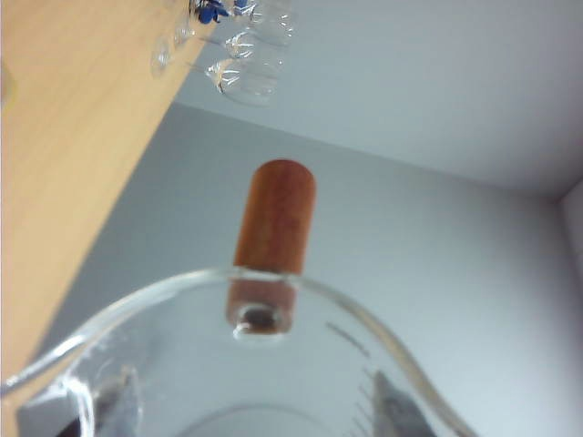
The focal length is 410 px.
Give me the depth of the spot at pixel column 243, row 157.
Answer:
About 231.6cm.
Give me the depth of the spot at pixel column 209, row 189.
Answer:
About 213.7cm.
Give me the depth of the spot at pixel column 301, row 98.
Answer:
About 229.0cm.
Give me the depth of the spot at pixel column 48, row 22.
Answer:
About 41.9cm.
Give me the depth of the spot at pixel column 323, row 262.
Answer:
About 197.9cm.
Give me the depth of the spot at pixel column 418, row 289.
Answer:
About 196.2cm.
